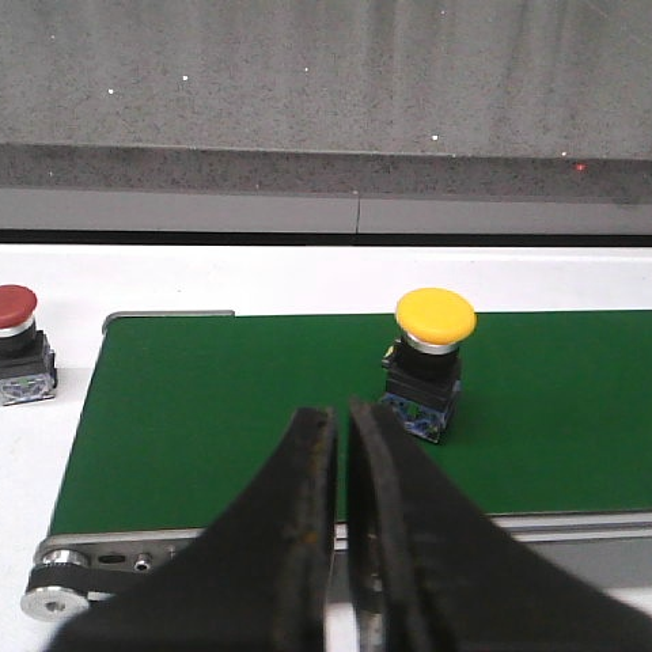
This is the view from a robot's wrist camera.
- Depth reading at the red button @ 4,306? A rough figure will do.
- 41 centimeters
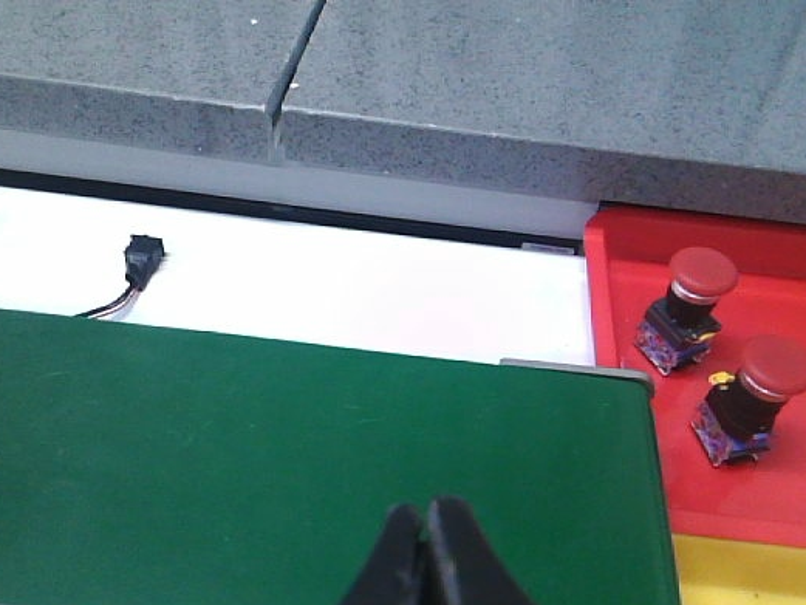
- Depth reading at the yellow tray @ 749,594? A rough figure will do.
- 38 centimeters
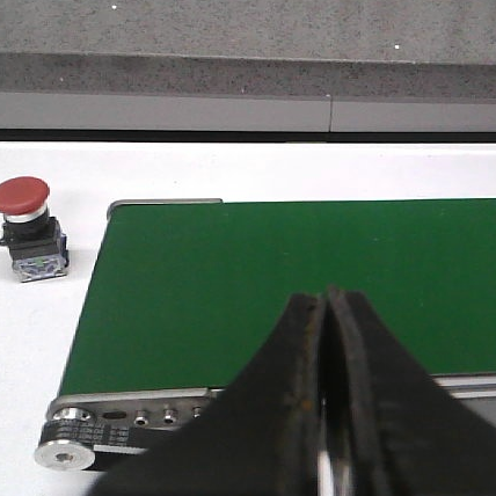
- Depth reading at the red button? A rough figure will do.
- 40 centimeters
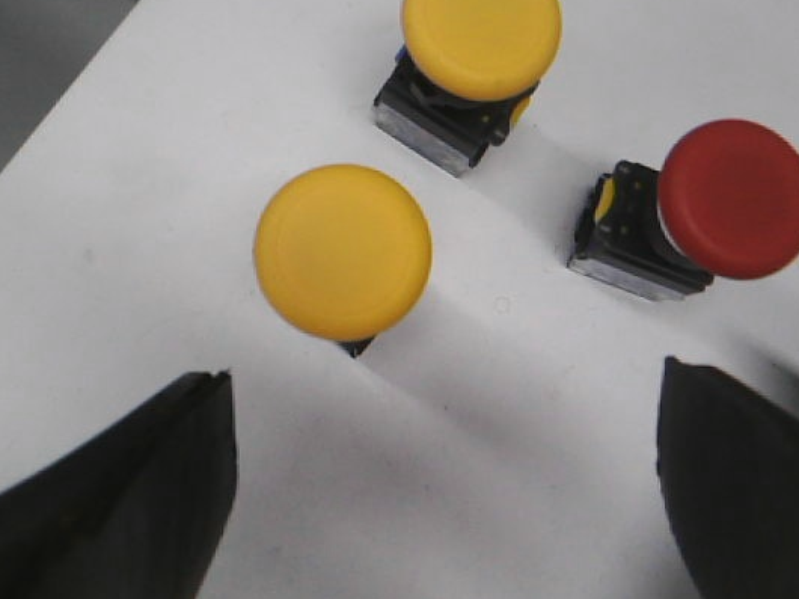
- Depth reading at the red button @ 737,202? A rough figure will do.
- 17 centimeters
